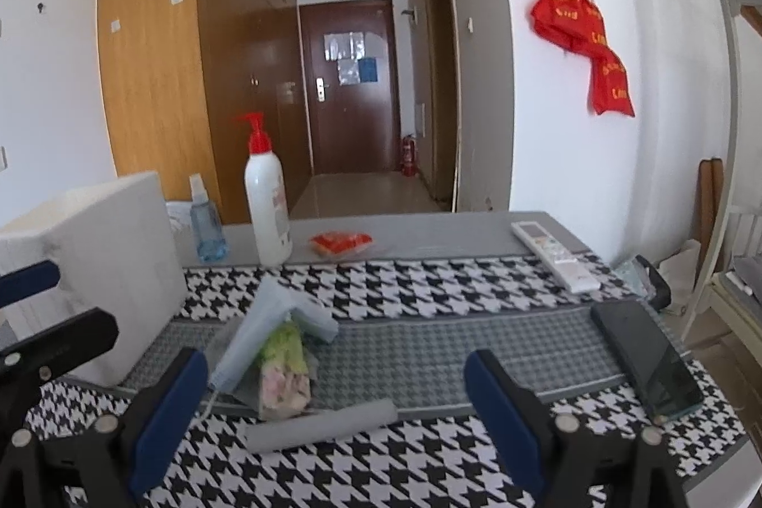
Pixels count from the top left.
[request] Which would a tape measure from the camera show a smaller reading for, the remote or the grey foam roll?
[reply] the grey foam roll
[request] Taking image rows numbered from the bottom, is the row of the grey foam roll minus the row of the blue spray bottle at <206, 226> positive or negative?
[reply] negative
[request] Turn the photo upside down with a half-turn. Is the remote then to the right or left of the blue face mask?
[reply] left
[request] If the robot grabbed at the view's centre and missed the remote, which way should the next attempt move, right or left?
[reply] right
[request] A laser rangefinder at the camera fires one pulse that strikes both the blue spray bottle at <206, 226> and the floral tissue pack. Does the reflection off the blue spray bottle at <206, 226> come back earlier?
[reply] no
[request] If the two objects were slid sideways until they lined up along the camera's line of sight, which would block the other from view, the blue spray bottle at <206, 226> or the grey foam roll?
[reply] the grey foam roll
